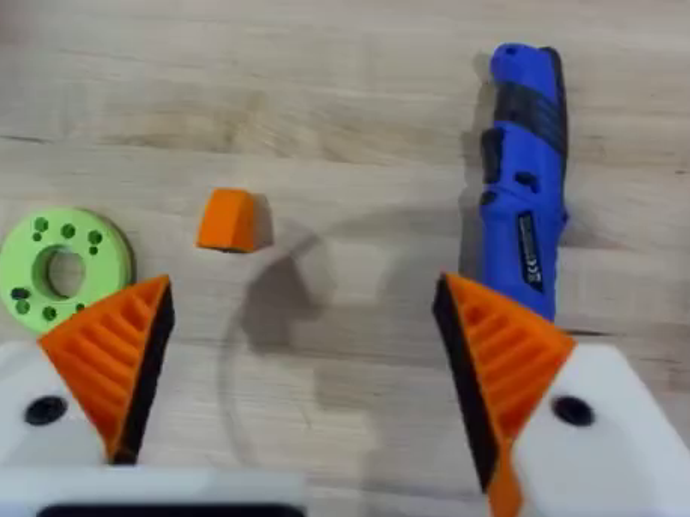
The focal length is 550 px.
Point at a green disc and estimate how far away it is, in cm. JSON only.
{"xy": [59, 228], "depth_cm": 37.4}
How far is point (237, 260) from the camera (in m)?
0.39
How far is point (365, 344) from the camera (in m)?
0.38
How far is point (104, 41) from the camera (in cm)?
39.6
